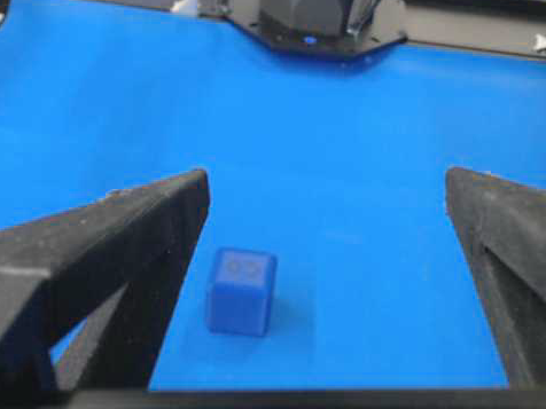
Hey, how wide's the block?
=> 3.7 centimeters
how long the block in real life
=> 5.5 centimeters
